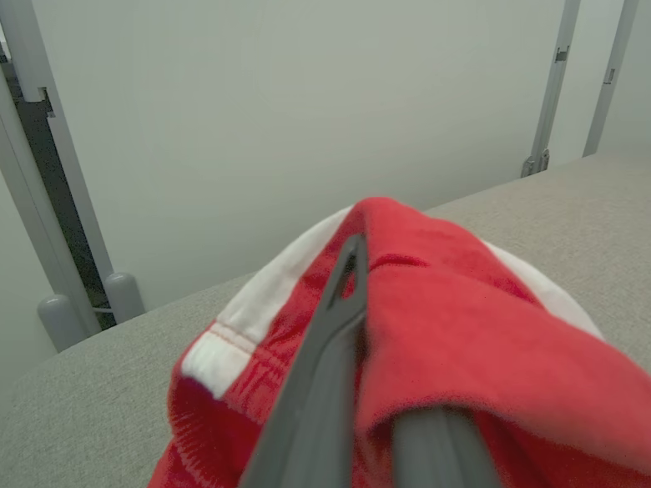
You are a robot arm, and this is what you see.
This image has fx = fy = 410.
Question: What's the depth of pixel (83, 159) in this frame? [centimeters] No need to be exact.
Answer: 53cm.

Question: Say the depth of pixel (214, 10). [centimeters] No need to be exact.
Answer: 52cm.

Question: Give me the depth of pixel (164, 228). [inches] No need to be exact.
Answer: 25in.

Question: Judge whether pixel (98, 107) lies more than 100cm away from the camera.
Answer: Nope.

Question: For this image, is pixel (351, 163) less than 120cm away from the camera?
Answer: Yep.

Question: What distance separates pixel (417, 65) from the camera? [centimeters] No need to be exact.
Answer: 73cm.

